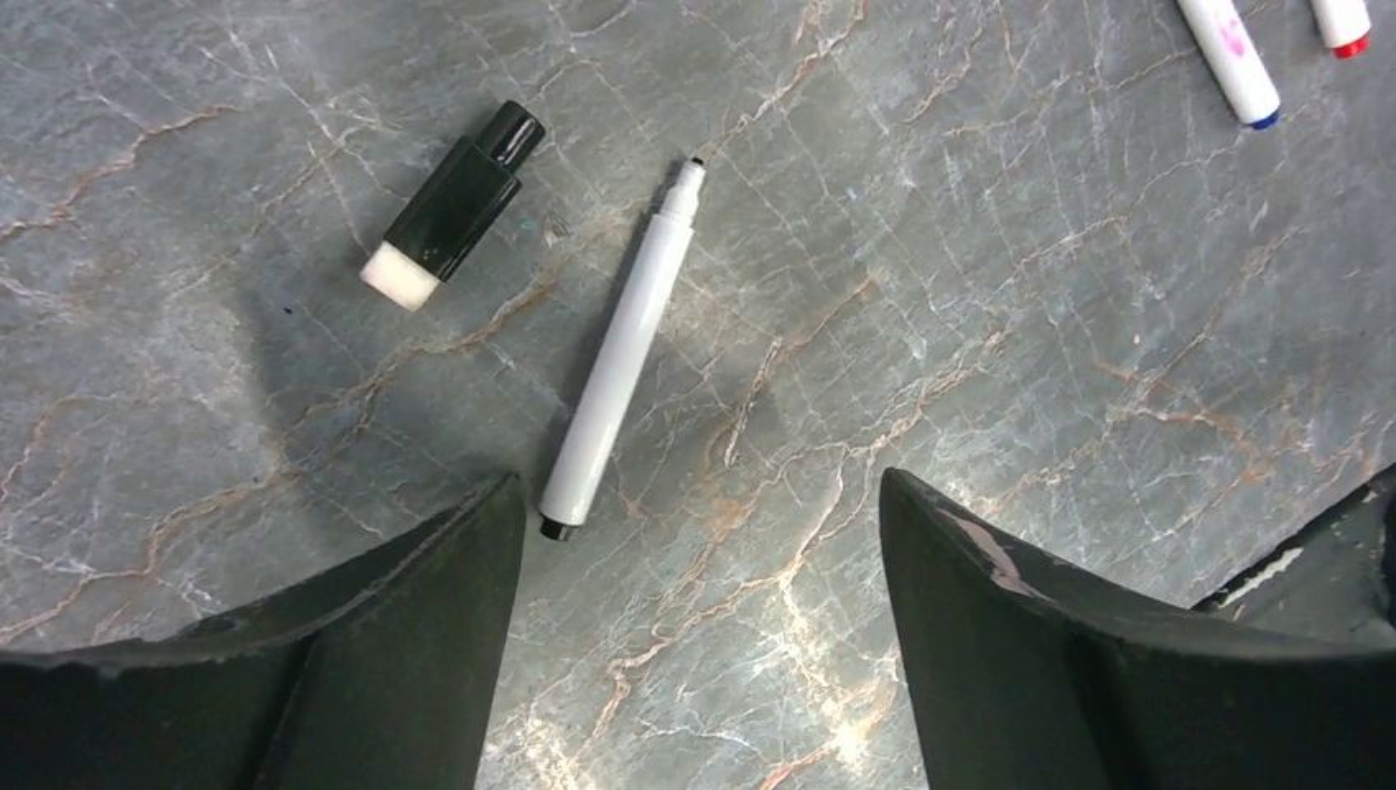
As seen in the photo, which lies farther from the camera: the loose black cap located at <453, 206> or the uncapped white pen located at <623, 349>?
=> The uncapped white pen
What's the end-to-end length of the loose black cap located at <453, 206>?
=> Approximately 0.041 m
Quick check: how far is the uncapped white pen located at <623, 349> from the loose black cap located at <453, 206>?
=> Approximately 0.044 m
